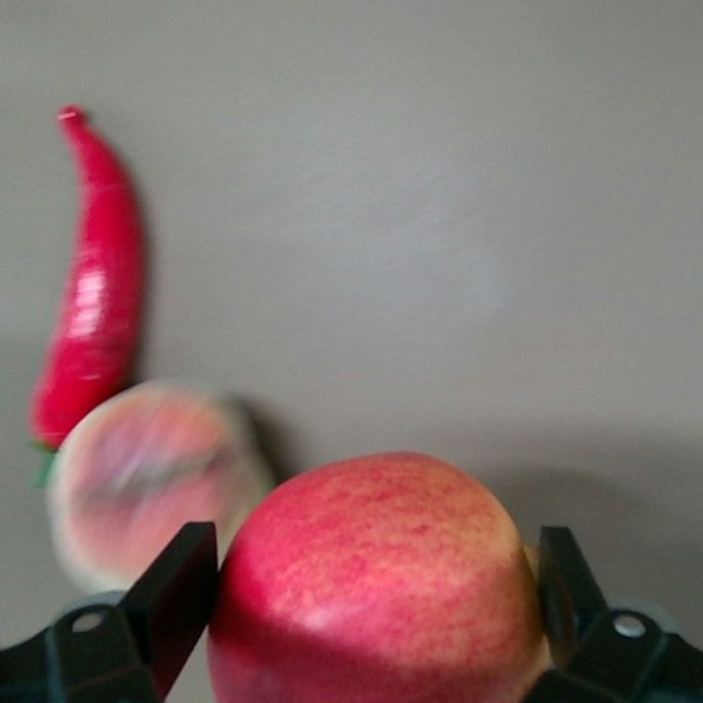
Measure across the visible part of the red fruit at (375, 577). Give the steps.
True span ≈ 6.9 cm
Edge pixels: (220, 577), (534, 577)
Apparent span = 534 - 220 = 314 px
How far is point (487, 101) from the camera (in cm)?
27.5
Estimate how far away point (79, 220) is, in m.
0.308
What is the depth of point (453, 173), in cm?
27.6
